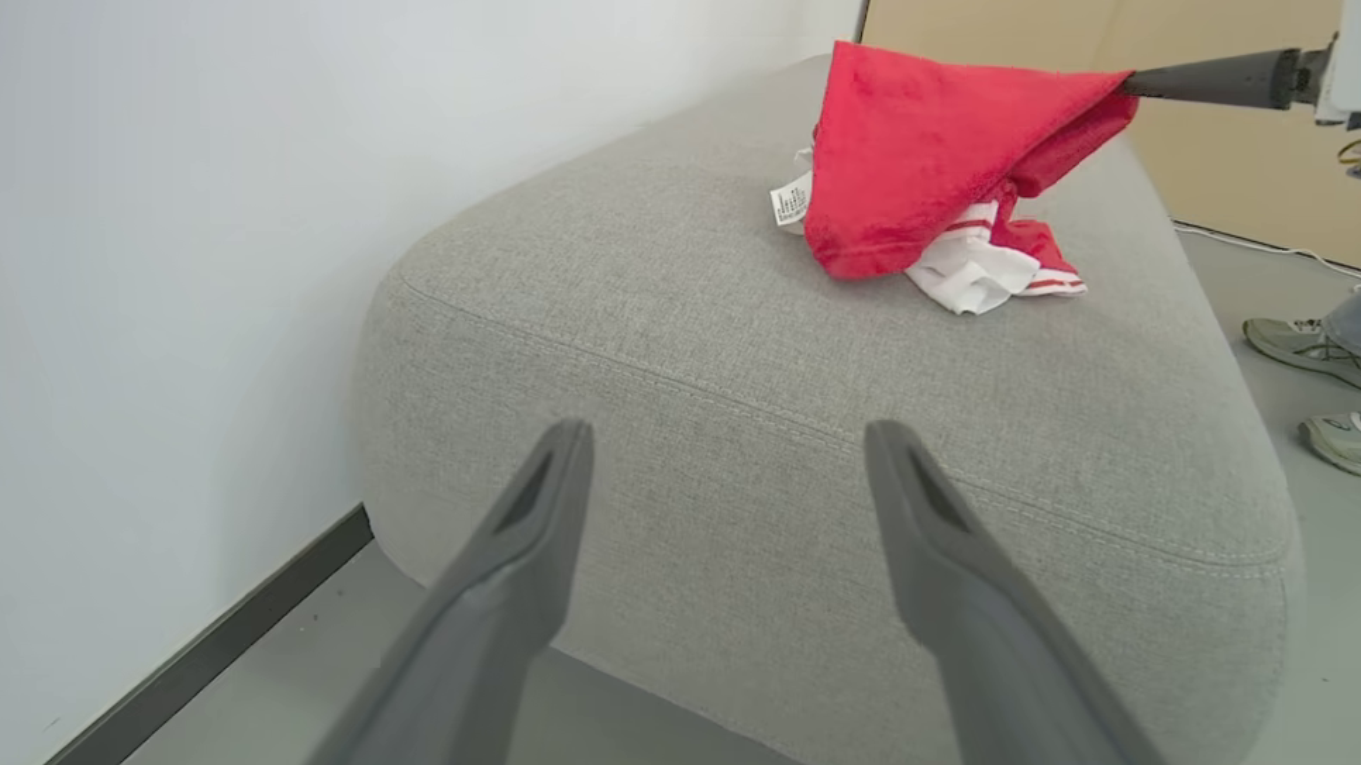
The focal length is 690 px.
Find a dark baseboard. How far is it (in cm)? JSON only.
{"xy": [86, 760], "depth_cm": 41.4}
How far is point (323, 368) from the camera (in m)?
0.507
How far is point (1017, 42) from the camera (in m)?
1.562
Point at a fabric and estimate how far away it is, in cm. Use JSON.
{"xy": [731, 368], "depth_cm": 33.4}
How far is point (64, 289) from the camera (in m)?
0.328
